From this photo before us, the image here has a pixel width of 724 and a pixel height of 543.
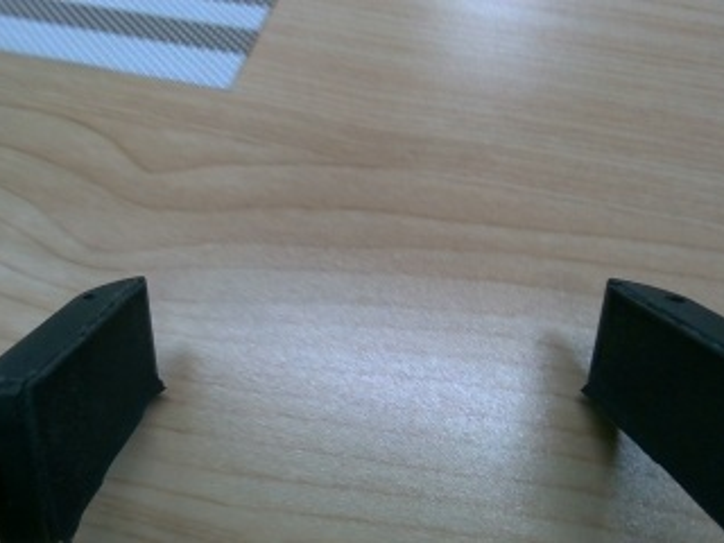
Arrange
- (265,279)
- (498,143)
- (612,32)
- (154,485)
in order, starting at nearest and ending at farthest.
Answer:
1. (154,485)
2. (265,279)
3. (498,143)
4. (612,32)

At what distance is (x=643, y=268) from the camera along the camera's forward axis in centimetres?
11.6

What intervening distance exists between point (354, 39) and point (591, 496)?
0.131 meters

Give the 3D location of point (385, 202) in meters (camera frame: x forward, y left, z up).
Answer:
(0.121, -0.006, 0.017)

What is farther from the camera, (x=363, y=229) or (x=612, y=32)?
(x=612, y=32)

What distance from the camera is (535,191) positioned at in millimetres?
125

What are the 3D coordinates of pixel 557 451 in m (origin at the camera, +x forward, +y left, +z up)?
(0.098, -0.038, -0.035)

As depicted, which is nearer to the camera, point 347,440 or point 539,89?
point 347,440

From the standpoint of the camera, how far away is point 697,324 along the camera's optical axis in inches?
2.80

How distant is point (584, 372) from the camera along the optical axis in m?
0.105

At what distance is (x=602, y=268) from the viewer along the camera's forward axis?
0.381 ft

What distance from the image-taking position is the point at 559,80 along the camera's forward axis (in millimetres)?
142

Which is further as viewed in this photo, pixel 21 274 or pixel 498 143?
pixel 498 143

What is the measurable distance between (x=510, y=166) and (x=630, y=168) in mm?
30

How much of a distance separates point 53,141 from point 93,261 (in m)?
0.041

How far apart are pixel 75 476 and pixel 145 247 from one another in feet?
0.203

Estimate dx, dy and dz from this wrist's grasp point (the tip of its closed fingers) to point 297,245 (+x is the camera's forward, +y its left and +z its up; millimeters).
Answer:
(2, 16, 13)

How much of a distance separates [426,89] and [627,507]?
0.109m

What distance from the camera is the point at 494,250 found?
0.117m

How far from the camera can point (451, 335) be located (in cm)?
10.7

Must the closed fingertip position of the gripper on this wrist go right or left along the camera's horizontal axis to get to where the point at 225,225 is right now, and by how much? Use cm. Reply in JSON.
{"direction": "left", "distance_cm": 3.4}

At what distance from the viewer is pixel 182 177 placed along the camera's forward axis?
0.401 feet

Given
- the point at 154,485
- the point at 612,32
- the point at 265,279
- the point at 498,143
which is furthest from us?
the point at 612,32

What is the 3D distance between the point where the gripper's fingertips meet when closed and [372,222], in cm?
1.9

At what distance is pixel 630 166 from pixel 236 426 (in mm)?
114

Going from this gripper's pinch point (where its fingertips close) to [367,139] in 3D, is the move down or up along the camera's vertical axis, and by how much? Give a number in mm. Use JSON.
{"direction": "up", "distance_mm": 41}

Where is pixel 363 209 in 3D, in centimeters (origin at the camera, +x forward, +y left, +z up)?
(12.0, 0.0, 1.5)
